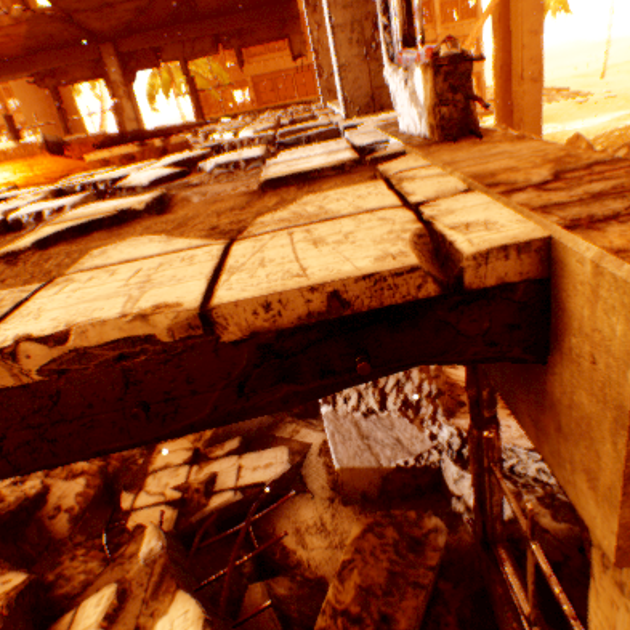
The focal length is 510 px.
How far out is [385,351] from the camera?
1246 mm

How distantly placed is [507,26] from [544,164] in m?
31.4

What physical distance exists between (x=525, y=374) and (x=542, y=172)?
63 cm

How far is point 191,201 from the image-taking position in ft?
9.79

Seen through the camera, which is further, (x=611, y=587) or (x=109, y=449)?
(x=611, y=587)

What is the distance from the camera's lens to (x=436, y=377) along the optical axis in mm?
4480

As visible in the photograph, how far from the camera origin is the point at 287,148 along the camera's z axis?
4.24 metres

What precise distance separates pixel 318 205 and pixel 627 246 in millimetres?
1110

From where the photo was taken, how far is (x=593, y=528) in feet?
3.64

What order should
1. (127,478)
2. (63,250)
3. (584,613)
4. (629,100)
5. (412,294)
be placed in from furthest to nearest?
(629,100) > (127,478) > (584,613) > (63,250) > (412,294)

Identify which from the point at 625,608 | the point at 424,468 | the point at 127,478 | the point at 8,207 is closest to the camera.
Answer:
the point at 625,608

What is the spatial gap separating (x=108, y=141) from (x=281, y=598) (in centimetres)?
988

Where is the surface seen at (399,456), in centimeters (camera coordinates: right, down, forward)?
(80, 133, 462)

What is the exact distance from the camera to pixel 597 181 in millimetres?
1354

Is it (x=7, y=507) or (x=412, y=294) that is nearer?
(x=412, y=294)

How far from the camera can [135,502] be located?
5331mm

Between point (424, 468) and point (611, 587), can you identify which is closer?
point (611, 587)

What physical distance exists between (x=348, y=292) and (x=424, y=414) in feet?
11.7

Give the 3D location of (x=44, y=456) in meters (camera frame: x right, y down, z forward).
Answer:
(-0.67, 0.36, 1.29)

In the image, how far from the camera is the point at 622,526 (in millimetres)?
997

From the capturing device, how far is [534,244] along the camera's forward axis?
43.7 inches

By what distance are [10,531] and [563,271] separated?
5.86 meters

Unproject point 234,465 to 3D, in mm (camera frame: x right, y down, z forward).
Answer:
(-859, 1658, 5500)
